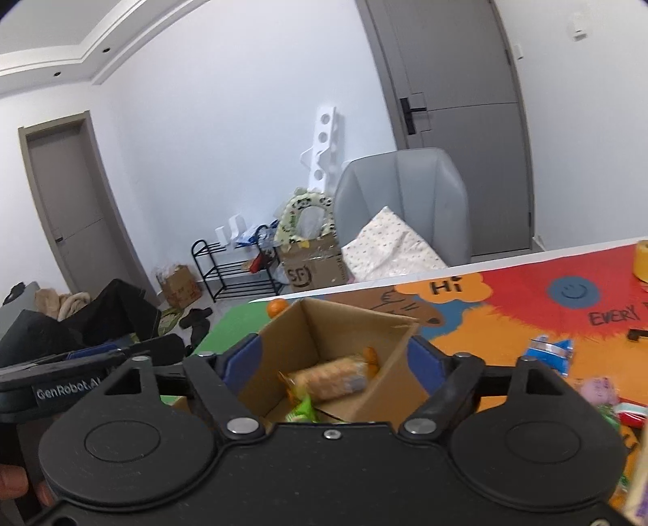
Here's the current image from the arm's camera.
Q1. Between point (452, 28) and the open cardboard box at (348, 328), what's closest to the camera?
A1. the open cardboard box at (348, 328)

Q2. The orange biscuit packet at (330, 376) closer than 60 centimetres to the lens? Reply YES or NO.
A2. YES

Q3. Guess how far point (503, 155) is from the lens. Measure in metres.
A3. 1.630 metres

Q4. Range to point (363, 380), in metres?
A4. 0.325 metres

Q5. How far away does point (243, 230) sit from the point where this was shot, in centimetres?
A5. 218.9 centimetres

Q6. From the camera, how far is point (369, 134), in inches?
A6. 69.7 inches

